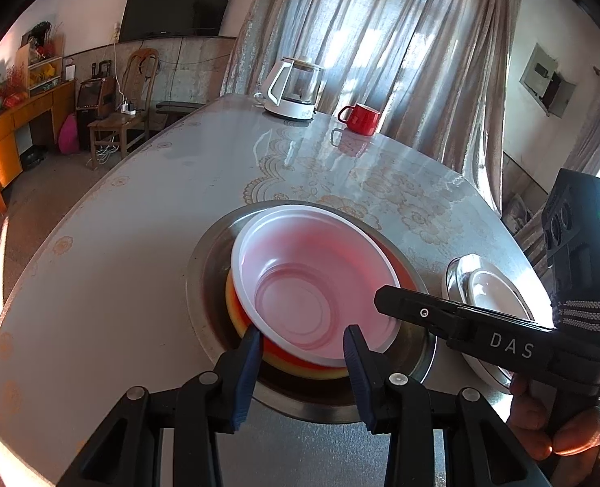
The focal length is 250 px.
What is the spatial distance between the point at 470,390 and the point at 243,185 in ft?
1.031

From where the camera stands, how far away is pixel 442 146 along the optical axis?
1.553 metres

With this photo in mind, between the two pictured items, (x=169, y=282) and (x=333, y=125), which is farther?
(x=333, y=125)

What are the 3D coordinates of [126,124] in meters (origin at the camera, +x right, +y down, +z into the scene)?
(-1.279, -0.922, 1.375)

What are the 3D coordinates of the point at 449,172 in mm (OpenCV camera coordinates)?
(562, -280, 801)

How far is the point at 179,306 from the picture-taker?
0.173 metres

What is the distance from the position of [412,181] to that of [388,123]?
1.470m

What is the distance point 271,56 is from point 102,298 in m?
1.912

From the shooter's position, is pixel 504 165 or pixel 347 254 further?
pixel 504 165

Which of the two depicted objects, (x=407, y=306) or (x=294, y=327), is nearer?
(x=407, y=306)

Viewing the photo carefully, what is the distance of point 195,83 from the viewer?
158.8 cm

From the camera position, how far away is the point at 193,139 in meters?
0.385

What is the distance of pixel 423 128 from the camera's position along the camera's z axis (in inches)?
62.30

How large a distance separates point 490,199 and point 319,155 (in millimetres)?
2036

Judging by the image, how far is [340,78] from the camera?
4.920 feet

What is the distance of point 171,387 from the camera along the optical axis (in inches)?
5.04

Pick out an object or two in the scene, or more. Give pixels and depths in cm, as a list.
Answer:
- bench (122, 232): 20.5 cm
- red mug (360, 119): 66.9 cm
- round steel basin (207, 282): 13.7 cm
- white kettle (293, 88): 55.3 cm
- white bowl (313, 282): 19.5 cm

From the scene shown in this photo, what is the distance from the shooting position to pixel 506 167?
6.147ft
